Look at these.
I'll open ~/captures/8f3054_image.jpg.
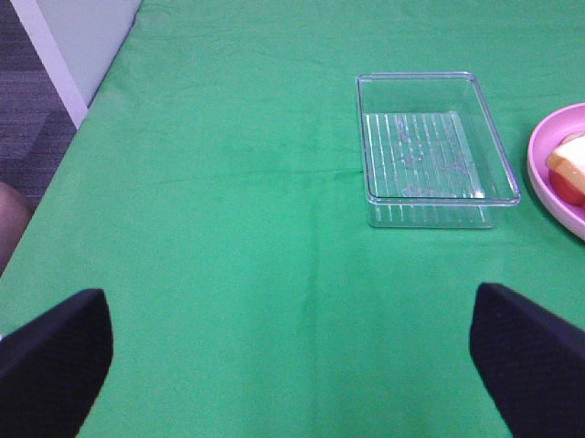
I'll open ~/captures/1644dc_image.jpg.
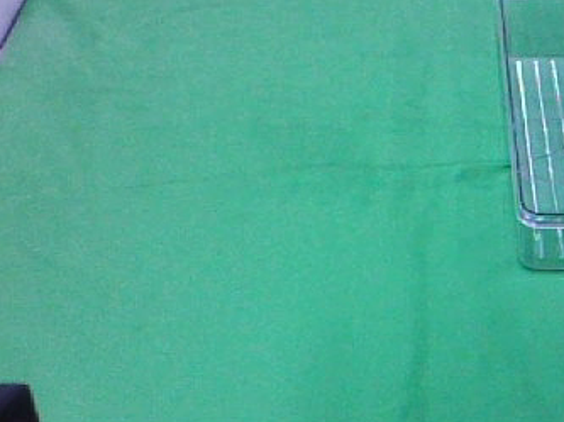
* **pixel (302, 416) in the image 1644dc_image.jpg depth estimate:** 15.4 in.
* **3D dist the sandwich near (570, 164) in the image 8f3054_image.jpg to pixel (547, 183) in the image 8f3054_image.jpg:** 1.1 in.
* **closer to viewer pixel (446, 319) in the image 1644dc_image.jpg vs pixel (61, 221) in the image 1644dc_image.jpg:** Pixel (446, 319) in the image 1644dc_image.jpg.
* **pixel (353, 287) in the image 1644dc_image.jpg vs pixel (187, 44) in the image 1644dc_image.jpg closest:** Pixel (353, 287) in the image 1644dc_image.jpg.
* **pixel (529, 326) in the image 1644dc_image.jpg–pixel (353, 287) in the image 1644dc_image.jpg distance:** 3.6 in.
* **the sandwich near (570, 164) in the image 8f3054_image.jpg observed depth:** 17.7 in.
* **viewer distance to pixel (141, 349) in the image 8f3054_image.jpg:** 14.5 in.
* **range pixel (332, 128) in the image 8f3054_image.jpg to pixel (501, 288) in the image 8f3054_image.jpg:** 17.1 in.
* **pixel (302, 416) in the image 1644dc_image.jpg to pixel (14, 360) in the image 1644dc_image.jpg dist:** 5.8 in.
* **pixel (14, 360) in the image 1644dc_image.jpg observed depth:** 16.9 in.
